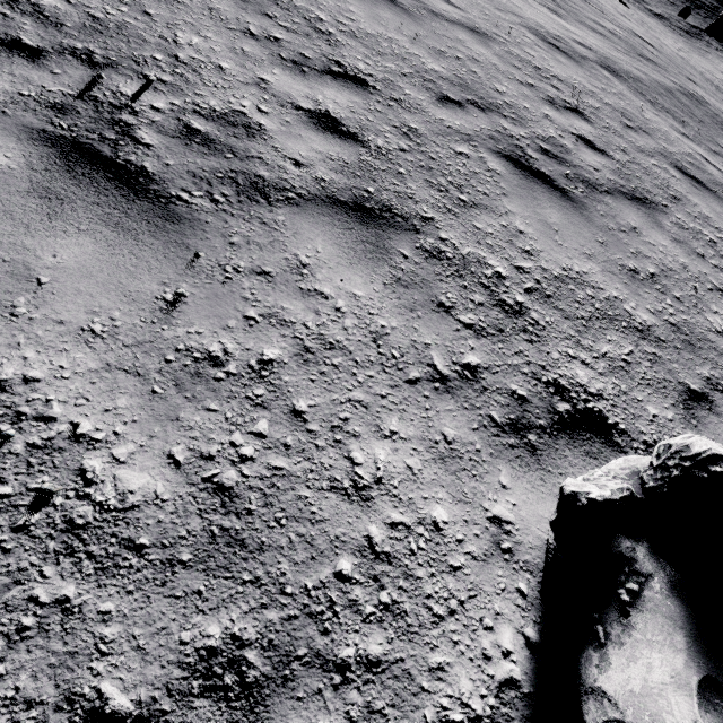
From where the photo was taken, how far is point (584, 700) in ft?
4.47

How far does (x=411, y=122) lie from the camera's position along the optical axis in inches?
151

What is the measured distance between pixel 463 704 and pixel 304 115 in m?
4.17

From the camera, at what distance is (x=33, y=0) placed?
9.59 ft

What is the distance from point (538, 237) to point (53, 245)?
373 centimetres

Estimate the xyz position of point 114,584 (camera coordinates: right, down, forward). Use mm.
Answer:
(-921, 832, 1349)

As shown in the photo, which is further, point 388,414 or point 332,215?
point 332,215

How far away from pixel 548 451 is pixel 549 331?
104cm

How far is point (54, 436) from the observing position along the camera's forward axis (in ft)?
5.00

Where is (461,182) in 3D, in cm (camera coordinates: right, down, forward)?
(98, -176, 355)

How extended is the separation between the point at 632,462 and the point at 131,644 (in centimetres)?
250

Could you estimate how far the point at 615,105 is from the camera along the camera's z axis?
21.9ft

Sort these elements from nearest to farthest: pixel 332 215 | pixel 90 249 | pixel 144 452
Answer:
pixel 144 452 → pixel 90 249 → pixel 332 215

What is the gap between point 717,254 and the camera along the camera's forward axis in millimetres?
4652

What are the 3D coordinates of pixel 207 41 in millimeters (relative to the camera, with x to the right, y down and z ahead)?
(-1456, -3025, 3414)

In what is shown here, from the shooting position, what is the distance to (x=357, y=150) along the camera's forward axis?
3271 mm

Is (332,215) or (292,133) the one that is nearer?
(332,215)

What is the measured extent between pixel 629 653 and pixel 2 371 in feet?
9.19

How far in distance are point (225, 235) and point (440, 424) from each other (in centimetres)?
180

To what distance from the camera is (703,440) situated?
1.57 m

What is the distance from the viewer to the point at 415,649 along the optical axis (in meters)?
1.52

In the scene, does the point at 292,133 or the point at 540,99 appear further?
the point at 540,99

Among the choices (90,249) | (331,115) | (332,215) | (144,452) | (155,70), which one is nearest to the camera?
(144,452)
